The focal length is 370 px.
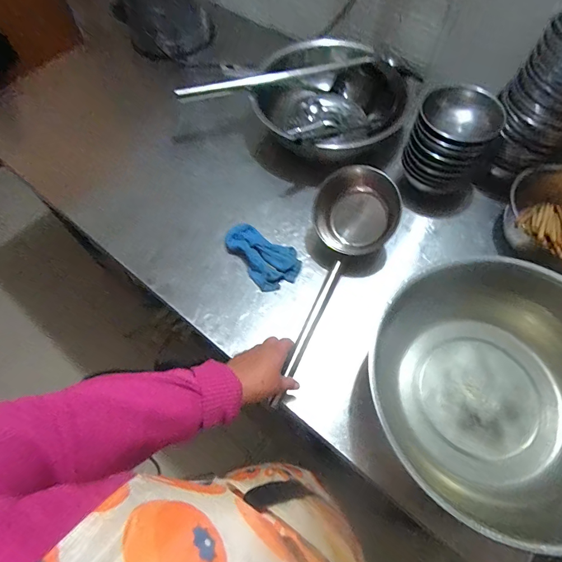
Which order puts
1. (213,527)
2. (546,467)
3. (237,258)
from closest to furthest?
(213,527), (546,467), (237,258)

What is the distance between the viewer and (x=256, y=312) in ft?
2.273

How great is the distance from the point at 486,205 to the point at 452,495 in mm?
541

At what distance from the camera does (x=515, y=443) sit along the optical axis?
21.94 inches

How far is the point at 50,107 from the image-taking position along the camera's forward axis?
3.692ft

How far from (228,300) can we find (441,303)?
0.373 meters

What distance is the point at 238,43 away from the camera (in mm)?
1102

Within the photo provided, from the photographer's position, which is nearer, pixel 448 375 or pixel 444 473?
pixel 444 473

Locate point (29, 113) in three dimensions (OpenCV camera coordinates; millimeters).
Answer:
(-738, -493, 1097)

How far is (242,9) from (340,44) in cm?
41.6

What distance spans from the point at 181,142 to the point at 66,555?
84.5 cm

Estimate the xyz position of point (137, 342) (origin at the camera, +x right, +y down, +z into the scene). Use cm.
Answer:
(-47.3, 20.4, 123.3)

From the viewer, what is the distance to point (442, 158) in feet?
2.407

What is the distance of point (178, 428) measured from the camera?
419 mm

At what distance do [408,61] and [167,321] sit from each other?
1014mm

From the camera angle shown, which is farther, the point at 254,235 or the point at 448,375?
the point at 254,235

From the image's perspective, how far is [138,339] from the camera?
4.046 feet

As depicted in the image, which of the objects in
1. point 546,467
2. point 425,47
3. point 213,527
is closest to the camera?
point 213,527

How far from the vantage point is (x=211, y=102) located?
0.827m

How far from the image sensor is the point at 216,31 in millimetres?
1067

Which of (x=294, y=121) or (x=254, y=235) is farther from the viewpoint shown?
(x=294, y=121)

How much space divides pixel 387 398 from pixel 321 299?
0.644 ft

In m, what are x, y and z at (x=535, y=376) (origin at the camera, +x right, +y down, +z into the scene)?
(0.400, 0.151, 0.585)
